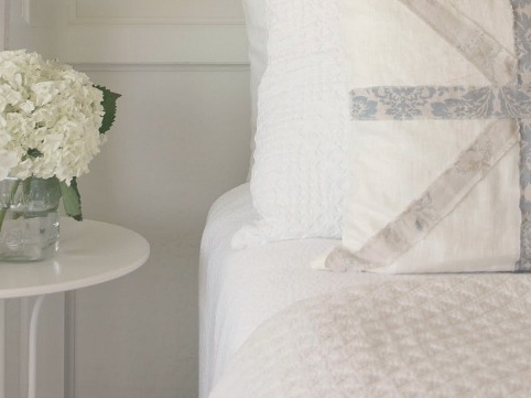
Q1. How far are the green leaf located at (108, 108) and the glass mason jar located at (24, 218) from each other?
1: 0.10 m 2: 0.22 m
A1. 2

